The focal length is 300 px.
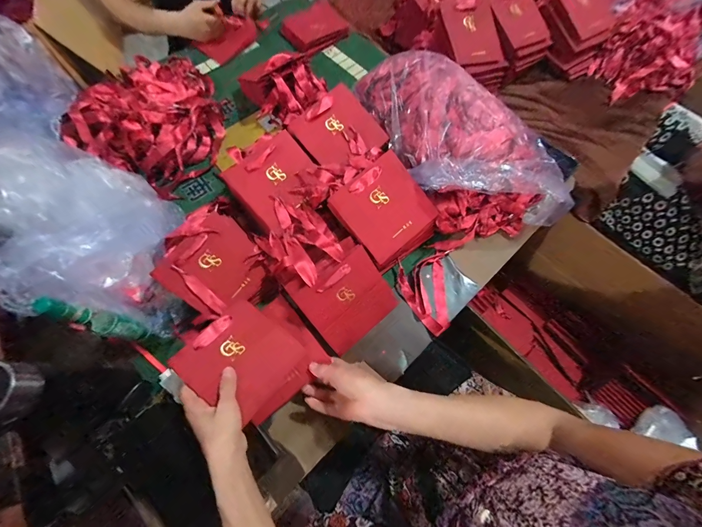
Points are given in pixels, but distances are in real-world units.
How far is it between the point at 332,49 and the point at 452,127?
49.2cm

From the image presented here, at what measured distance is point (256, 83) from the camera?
2.134 feet

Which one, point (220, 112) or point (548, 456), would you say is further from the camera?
point (220, 112)

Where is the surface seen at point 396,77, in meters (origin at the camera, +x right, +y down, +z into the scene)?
(0.086, -0.349, 0.559)

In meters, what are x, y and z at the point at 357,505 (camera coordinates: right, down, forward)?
(0.011, 0.394, 0.486)

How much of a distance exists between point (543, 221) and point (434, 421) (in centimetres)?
42.8

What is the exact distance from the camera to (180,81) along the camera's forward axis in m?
0.677

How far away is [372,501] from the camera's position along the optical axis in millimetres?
477

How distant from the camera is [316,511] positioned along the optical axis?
50.8 centimetres

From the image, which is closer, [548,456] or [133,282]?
[548,456]

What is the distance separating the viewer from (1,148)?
1.391ft

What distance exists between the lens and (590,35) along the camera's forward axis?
0.768 metres

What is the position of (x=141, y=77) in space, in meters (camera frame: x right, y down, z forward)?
(-0.451, -0.400, 0.640)

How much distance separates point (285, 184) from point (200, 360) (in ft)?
1.028

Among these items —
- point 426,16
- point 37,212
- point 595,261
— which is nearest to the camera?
point 37,212

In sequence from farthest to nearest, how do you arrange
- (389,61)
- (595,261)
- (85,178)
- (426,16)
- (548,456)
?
(595,261)
(426,16)
(389,61)
(85,178)
(548,456)

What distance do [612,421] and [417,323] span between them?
50.0 centimetres

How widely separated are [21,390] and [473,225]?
659mm

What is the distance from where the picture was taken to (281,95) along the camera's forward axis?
0.642m

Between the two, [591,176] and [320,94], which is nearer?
[320,94]

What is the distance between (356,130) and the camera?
0.561m

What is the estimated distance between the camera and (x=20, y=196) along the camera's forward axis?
422 mm

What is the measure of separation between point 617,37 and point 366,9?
2.590ft
